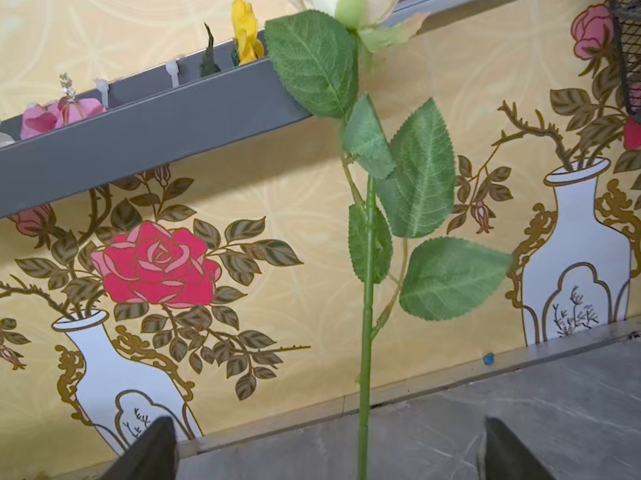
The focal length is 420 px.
Sweeping a ruler's edge top-to-bottom across the picture, which object does it meet first, the thin green stem at pixel (371, 197) or the small yellow tulip at pixel (241, 4)? -> the small yellow tulip
Turning the photo 90 degrees so its left edge becomes the bottom, would the small yellow tulip at pixel (241, 4) be below or above the gripper? -> below
Printing this photo line by line beginning at the top, would the thin green stem at pixel (371, 197) start printing later than the small yellow tulip at pixel (241, 4)? -> yes
Which direction, right or left, in the camera's frame, would you tell someone to slide the small yellow tulip at pixel (241, 4) so it sits level with the gripper side to side? -> right
